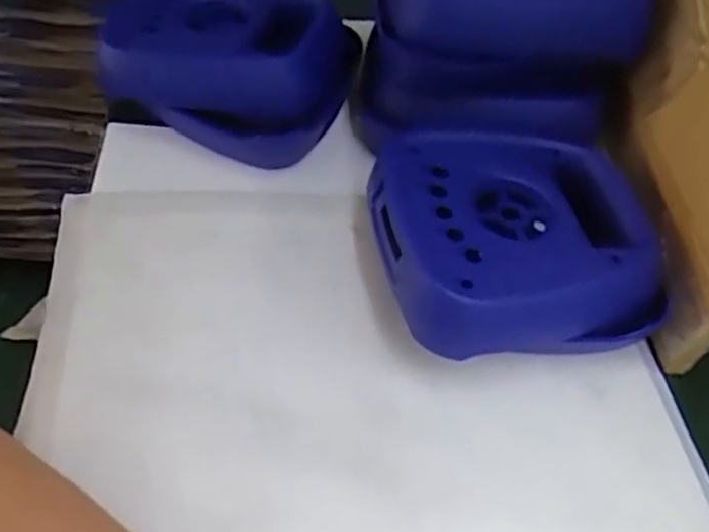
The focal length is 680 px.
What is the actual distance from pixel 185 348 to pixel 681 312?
315 millimetres

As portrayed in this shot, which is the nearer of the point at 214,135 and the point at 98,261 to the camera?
the point at 98,261

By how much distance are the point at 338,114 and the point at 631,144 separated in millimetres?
244

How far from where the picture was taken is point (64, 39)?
99.7 cm

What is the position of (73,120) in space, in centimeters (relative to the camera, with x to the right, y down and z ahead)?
(-46.9, -24.2, 111.2)

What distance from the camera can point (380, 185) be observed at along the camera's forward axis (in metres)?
0.461

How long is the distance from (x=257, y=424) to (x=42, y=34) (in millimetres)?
835

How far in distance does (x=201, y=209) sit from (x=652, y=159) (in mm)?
324

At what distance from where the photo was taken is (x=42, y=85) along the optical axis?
41.30 inches

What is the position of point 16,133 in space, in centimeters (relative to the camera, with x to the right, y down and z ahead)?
(-56.3, -22.2, 110.9)

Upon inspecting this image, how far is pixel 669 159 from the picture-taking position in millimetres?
461

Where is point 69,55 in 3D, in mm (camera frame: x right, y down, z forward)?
(-435, -321, 1016)

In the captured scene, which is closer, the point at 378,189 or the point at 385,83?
the point at 378,189

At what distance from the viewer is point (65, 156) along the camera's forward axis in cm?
115.3

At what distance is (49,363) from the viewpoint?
39.3 cm

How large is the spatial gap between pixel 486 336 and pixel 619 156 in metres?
0.229

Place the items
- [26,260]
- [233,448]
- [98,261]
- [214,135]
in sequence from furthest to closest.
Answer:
[26,260], [214,135], [98,261], [233,448]

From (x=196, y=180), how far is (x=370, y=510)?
0.269 meters

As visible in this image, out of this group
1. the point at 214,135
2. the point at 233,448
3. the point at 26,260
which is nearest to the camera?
the point at 233,448

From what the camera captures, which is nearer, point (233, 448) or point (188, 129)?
point (233, 448)

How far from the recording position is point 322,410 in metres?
0.409

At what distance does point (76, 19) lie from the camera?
97.9 centimetres

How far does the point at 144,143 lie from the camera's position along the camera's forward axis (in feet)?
1.740
